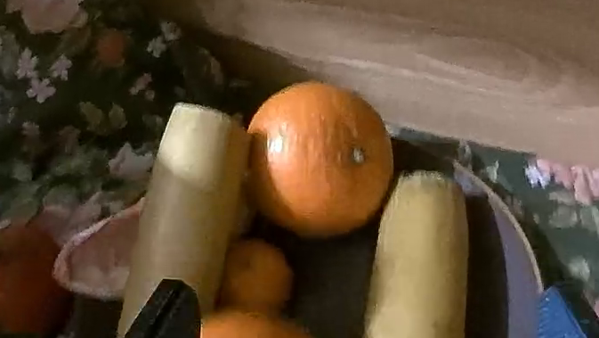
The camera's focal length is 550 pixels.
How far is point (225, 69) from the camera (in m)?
0.341
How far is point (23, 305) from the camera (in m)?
0.193
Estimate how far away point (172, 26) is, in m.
0.264
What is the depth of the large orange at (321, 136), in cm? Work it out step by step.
Actual size ≈ 6.3 cm
Edge pixels: (321, 83), (321, 236)
Size in pixels = 236 - 83 = 153 px
Depth = focal length · actual size / size in pixels = 550 · 6.3 / 153 = 22.6 cm
